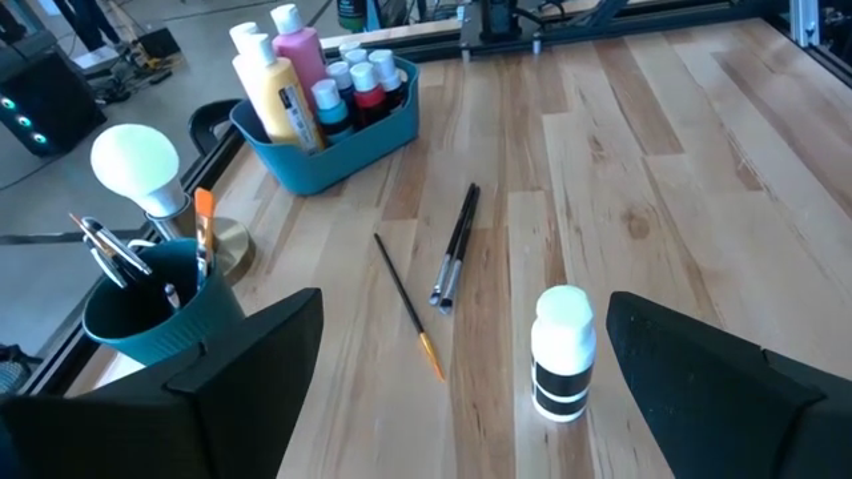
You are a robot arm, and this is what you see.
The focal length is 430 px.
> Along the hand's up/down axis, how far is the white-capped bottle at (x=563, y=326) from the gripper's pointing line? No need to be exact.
52 millimeters down
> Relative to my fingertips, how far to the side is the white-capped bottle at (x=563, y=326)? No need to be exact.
54 millimeters to the right
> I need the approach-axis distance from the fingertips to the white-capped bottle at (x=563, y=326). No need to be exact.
83 millimeters
